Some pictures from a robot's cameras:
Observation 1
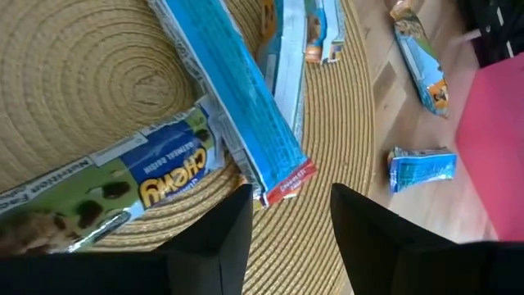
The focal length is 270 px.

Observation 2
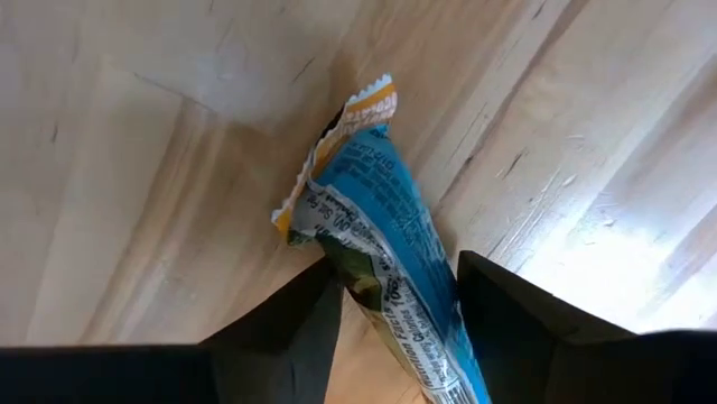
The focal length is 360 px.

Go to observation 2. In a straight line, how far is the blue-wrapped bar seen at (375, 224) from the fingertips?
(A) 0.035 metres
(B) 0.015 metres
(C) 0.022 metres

A

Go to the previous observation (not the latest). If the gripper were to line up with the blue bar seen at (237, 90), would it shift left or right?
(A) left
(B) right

A

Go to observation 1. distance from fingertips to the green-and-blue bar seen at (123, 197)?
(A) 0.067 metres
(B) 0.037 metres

A

